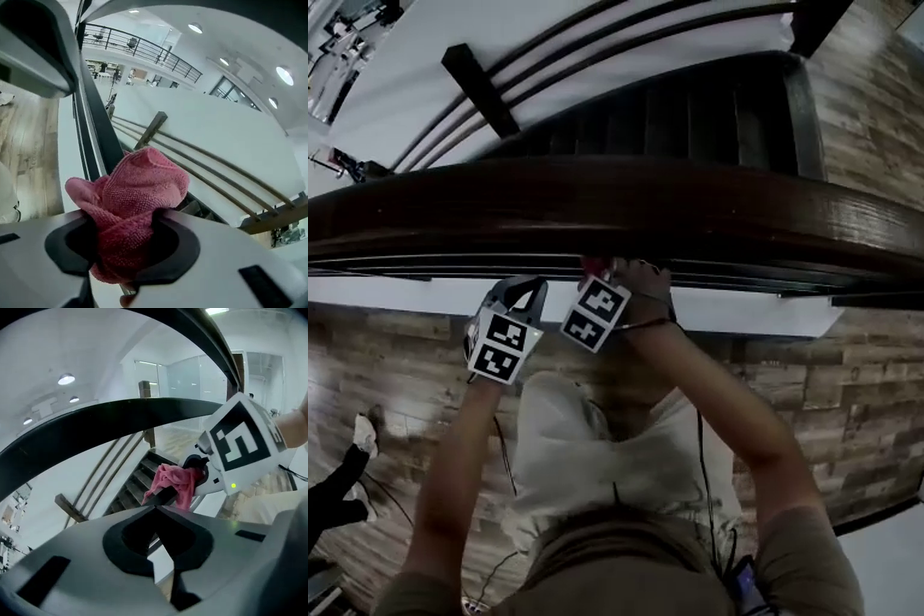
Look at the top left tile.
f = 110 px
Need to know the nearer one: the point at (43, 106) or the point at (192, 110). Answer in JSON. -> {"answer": "point at (43, 106)"}
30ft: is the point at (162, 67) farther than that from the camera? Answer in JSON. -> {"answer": false}
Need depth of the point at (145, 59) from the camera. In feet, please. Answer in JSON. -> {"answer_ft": 14.5}
